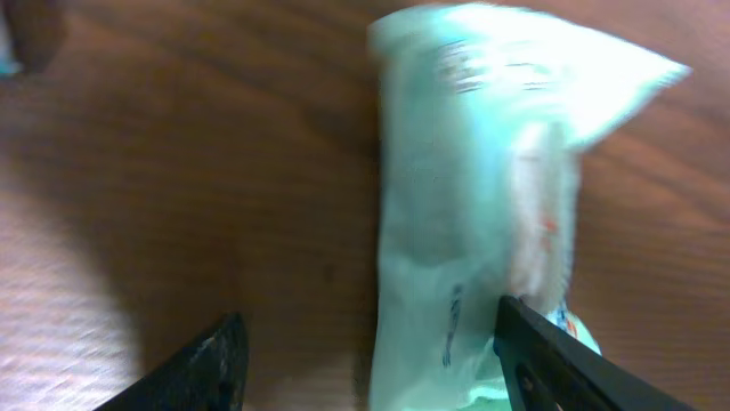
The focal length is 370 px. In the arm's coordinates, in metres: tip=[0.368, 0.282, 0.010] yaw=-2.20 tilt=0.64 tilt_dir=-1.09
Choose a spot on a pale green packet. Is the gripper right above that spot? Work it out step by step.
Pale green packet: at (510, 85)
Going straight down, the gripper lands at: (344, 328)
Gap right in the picture: about 0.033 m
Gap up in the picture: about 0.065 m
Picture right, in the arm's axes = (cos(yaw), sin(yaw)) = (cos(-2.20), sin(-2.20)) = (-0.589, -0.808)
Picture up, in the arm's axes = (-sin(yaw), cos(yaw)) = (0.808, -0.589)
Move = gap right * picture right + gap up * picture up = 0.033 * (-0.589, -0.808) + 0.065 * (0.808, -0.589) = (0.033, -0.065) m
Target = tip + move = (0.368, 0.282) + (0.033, -0.065) = (0.401, 0.217) m
Length of the move = sqrt(0.033^2 + (-0.065)^2) = 0.073 m
Lined up (within 0.02 m)? 0.073 >= 0.02, so no
